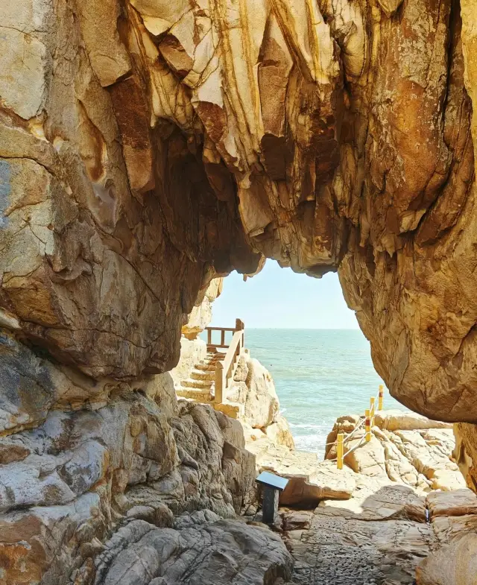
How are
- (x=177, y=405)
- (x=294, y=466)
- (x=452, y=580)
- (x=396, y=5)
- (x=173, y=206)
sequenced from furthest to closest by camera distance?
(x=294, y=466)
(x=177, y=405)
(x=173, y=206)
(x=452, y=580)
(x=396, y=5)

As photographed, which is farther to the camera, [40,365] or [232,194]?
[232,194]

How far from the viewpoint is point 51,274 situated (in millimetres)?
4844

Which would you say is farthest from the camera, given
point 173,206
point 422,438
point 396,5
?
point 422,438

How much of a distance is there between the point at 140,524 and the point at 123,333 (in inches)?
99.5

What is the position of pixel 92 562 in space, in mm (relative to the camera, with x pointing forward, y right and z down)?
(4480, -1523, 2806)

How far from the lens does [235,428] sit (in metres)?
10.5

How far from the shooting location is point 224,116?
213 inches

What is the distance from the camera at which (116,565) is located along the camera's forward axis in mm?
4621

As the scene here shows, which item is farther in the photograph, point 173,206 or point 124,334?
point 173,206

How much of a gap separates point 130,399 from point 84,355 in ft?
5.72

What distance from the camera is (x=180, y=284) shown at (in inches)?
342

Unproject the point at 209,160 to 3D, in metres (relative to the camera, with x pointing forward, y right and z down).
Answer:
(6.15, -0.41, -1.88)

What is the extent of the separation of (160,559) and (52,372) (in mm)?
2567

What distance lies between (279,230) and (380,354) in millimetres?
2737

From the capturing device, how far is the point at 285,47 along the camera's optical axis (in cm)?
493

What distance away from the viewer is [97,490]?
202 inches

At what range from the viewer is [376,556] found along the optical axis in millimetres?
7621

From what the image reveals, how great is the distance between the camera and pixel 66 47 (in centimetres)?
502

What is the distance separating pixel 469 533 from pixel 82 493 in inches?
211

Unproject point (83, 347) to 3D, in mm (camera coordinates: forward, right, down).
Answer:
(5359, -1924, 686)

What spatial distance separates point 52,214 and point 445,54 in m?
4.56

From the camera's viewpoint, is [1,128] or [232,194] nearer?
[1,128]
